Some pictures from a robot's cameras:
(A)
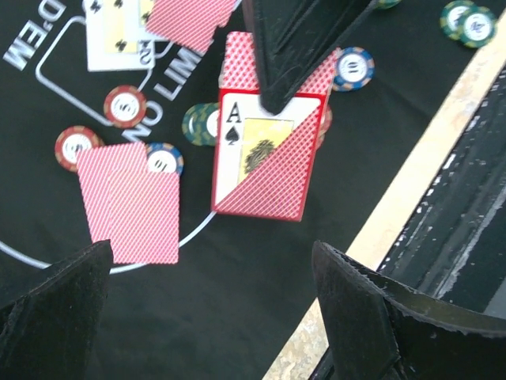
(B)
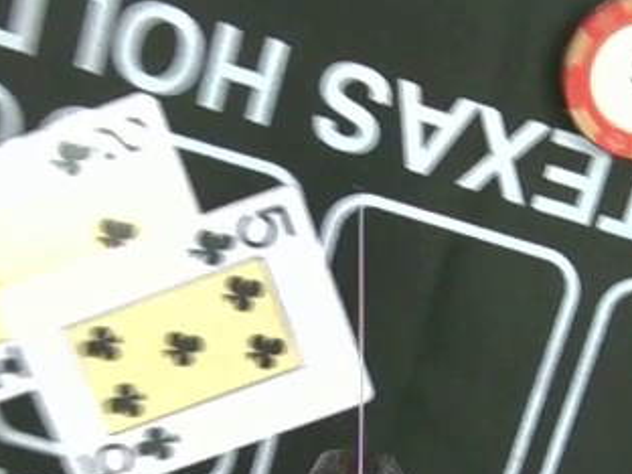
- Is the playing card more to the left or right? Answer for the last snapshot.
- left
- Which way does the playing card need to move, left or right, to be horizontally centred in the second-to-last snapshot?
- right
